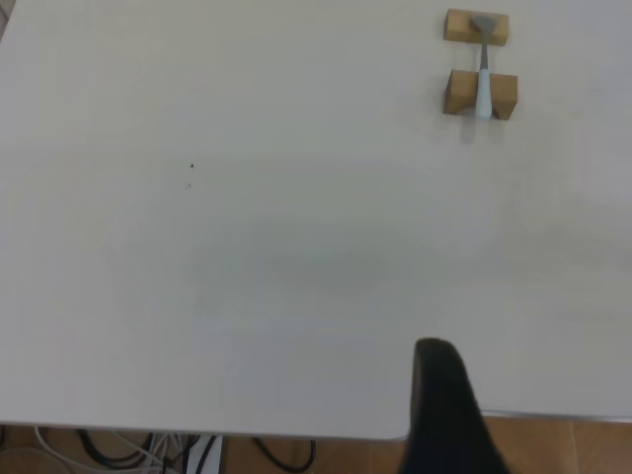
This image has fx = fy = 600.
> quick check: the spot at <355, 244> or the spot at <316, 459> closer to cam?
That would be the spot at <355, 244>.
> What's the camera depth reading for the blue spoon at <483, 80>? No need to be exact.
Somewhere near 547 millimetres.
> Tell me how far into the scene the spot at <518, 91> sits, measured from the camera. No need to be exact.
Roughly 596 millimetres.
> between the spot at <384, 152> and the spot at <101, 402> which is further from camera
That would be the spot at <384, 152>.
